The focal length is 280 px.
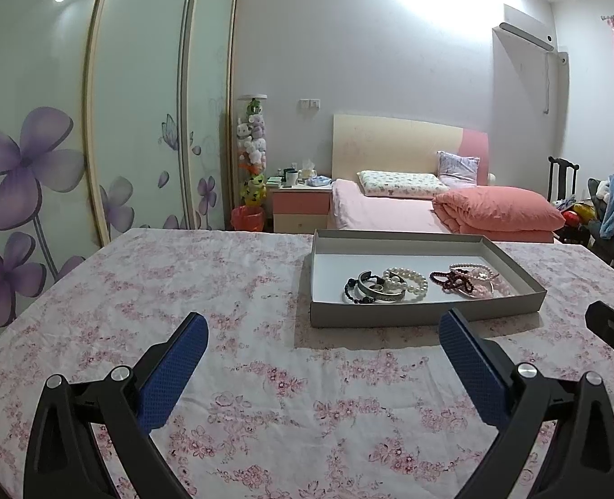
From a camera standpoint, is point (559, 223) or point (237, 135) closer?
point (559, 223)

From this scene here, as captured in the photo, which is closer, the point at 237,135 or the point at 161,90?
the point at 161,90

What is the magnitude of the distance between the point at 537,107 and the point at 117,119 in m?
3.469

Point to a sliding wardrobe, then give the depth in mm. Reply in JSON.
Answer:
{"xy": [99, 121], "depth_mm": 715}

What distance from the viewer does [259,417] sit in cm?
19.1

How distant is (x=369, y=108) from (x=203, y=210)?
1543 mm

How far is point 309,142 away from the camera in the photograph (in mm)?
2194

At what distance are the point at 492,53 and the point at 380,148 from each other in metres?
1.612

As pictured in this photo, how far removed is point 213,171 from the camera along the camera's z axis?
1933mm

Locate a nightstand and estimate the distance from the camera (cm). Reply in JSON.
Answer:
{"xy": [300, 206], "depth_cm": 208.5}

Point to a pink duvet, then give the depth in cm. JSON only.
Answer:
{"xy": [496, 211], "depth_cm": 111.9}

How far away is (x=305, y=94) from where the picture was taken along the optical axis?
203.0 cm

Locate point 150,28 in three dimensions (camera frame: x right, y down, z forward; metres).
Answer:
(-0.752, -0.994, 0.819)

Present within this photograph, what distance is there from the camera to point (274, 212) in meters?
2.116

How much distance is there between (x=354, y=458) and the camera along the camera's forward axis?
158 mm

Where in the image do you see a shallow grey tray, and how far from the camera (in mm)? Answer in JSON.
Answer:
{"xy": [424, 315], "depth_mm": 282}

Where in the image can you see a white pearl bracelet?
[408,280]

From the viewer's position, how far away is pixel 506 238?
115.0 cm

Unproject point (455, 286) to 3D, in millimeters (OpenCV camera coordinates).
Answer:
(205, 54, 345)

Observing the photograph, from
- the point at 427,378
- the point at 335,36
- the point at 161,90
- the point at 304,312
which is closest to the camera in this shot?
the point at 427,378

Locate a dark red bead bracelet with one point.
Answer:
[453,281]

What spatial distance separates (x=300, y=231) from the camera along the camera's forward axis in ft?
7.101

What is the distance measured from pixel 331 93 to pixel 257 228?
1251mm
